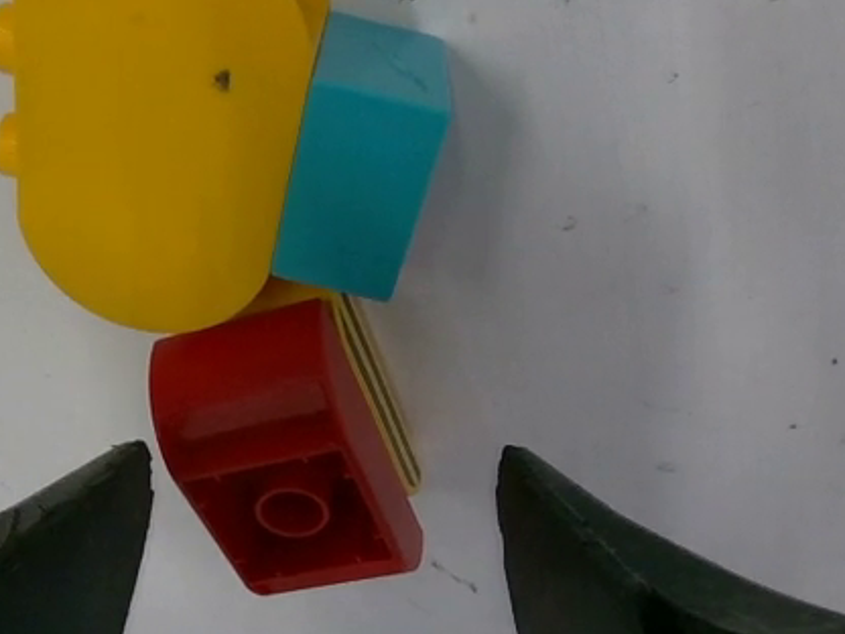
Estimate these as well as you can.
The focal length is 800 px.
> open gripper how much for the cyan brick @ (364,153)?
2 cm
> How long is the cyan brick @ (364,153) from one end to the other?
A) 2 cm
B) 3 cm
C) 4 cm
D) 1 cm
C)
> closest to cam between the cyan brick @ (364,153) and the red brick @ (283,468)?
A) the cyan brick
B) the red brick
A)
